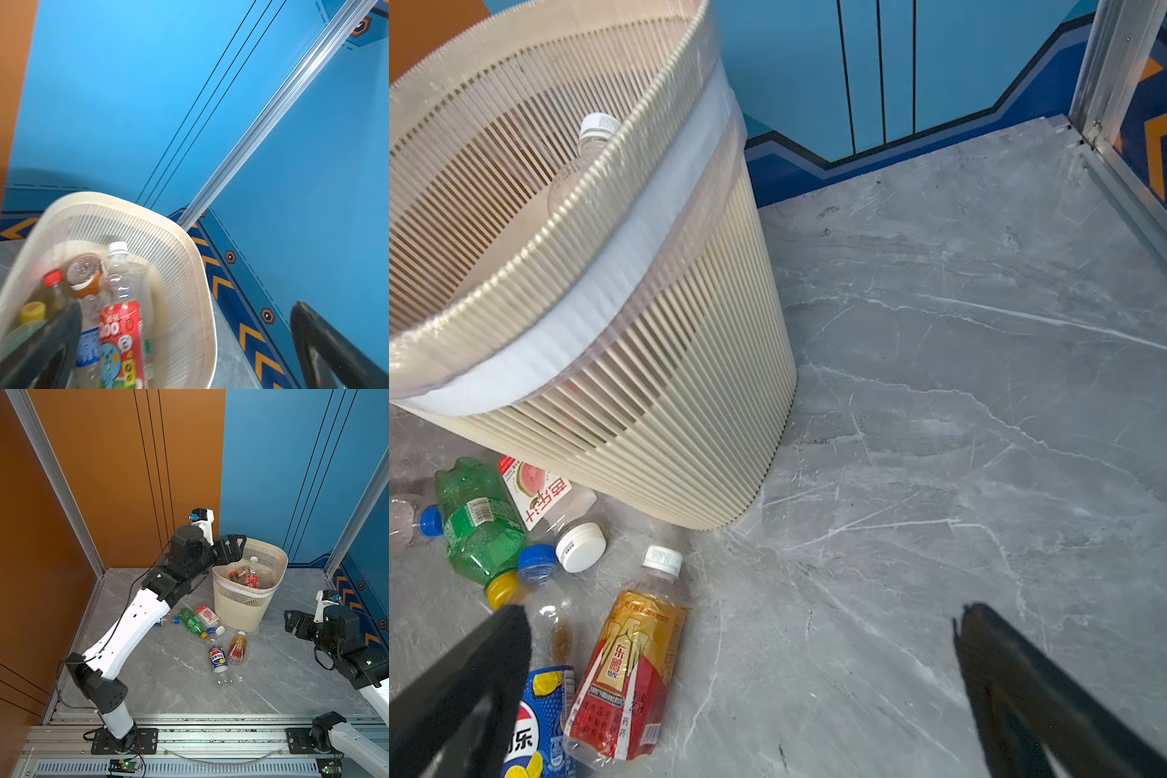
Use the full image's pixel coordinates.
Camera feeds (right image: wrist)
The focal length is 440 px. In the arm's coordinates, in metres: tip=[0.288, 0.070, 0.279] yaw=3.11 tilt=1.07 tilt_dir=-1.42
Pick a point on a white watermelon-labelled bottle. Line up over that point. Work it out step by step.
White watermelon-labelled bottle: pixel (545, 498)
Going straight down, the gripper lands at: (860, 662)
Gap right in the picture ≈ -0.262 m
Gap up in the picture ≈ 0.125 m
Picture right, in the arm's axes = (cos(yaw), sin(yaw)) = (cos(3.11), sin(3.11)) = (-1.000, 0.032)
Picture up, in the arm's axes = (-sin(yaw), cos(yaw)) = (-0.032, -1.000)
Move = gap right · picture right + gap up · picture up = -0.262 · (-1.000, 0.032) + 0.125 · (-0.032, -1.000) = (0.258, -0.133) m
Target = tip + move = (0.288, 0.070) + (0.258, -0.133) = (0.546, -0.063) m
Distance to move = √(0.258² + (-0.133)²) = 0.290 m
Lined up before moving (within 0.02 m)? 0.290 ≥ 0.02, so no
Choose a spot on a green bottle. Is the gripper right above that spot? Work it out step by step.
Green bottle: pixel (476, 526)
Going straight down, the gripper lands at: (860, 662)
Gap right in the picture ≈ -0.321 m
Gap up in the picture ≈ 0.103 m
Picture right, in the arm's axes = (cos(yaw), sin(yaw)) = (cos(3.11), sin(3.11)) = (-1.000, 0.032)
Picture up, in the arm's axes = (-sin(yaw), cos(yaw)) = (-0.032, -1.000)
Move = gap right · picture right + gap up · picture up = -0.321 · (-1.000, 0.032) + 0.103 · (-0.032, -1.000) = (0.318, -0.113) m
Target = tip + move = (0.288, 0.070) + (0.318, -0.113) = (0.606, -0.043) m
Distance to move = √(0.318² + (-0.113)²) = 0.337 m
Lined up (within 0.02 m)? 0.337 ≥ 0.02, so no
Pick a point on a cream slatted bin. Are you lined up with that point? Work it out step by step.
Cream slatted bin: pixel (674, 376)
Going straight down, the gripper lands at: (860, 662)
Gap right in the picture ≈ -0.059 m
Gap up in the picture ≈ 0.115 m
Picture right, in the arm's axes = (cos(yaw), sin(yaw)) = (cos(3.11), sin(3.11)) = (-1.000, 0.032)
Picture up, in the arm's axes = (-sin(yaw), cos(yaw)) = (-0.032, -1.000)
Move = gap right · picture right + gap up · picture up = -0.059 · (-1.000, 0.032) + 0.115 · (-0.032, -1.000) = (0.055, -0.117) m
Target = tip + move = (0.288, 0.070) + (0.055, -0.117) = (0.343, -0.047) m
Distance to move = √(0.055² + (-0.117)²) = 0.129 m
Lined up (within 0.02 m)? 0.129 ≥ 0.02, so no
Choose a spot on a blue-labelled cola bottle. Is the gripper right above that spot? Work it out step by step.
Blue-labelled cola bottle: pixel (539, 720)
Going straight down, the gripper lands at: (860, 662)
Gap right in the picture ≈ -0.222 m
Gap up in the picture ≈ -0.031 m
Picture right, in the arm's axes = (cos(yaw), sin(yaw)) = (cos(3.11), sin(3.11)) = (-1.000, 0.032)
Picture up, in the arm's axes = (-sin(yaw), cos(yaw)) = (-0.032, -1.000)
Move = gap right · picture right + gap up · picture up = -0.222 · (-1.000, 0.032) + (-0.031) · (-0.032, -1.000) = (0.223, 0.024) m
Target = tip + move = (0.288, 0.070) + (0.223, 0.024) = (0.511, 0.094) m
Distance to move = √(0.223² + 0.024²) = 0.224 m
Lined up (within 0.02 m)? 0.224 ≥ 0.02, so no
